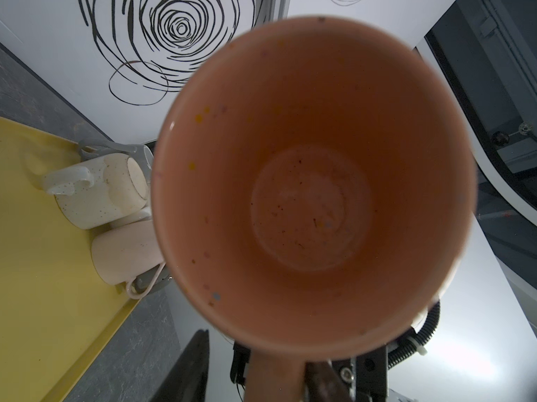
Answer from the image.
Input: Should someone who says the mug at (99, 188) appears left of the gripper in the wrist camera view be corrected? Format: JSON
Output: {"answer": "no"}
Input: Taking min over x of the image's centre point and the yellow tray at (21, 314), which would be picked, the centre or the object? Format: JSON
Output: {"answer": "the object"}
